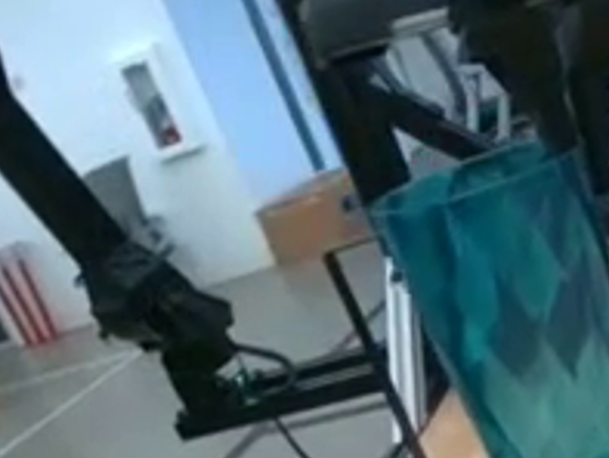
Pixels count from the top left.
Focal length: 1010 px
Could you check which is nearer to the camera, the surface at (545,205) or the surface at (4,314)?
[1] the surface at (545,205) [2] the surface at (4,314)
-> [1]
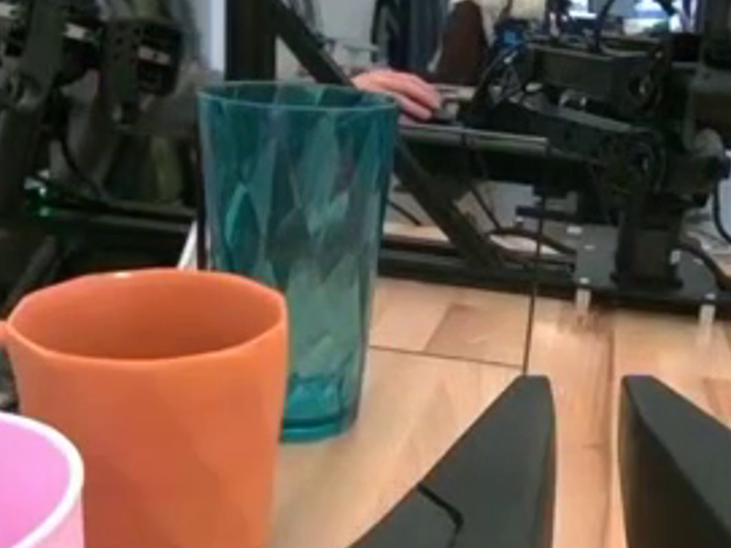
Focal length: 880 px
Could you check which is nearer to the camera, the surface at (47,60) or the surface at (76,533)?
[1] the surface at (76,533) [2] the surface at (47,60)
-> [1]
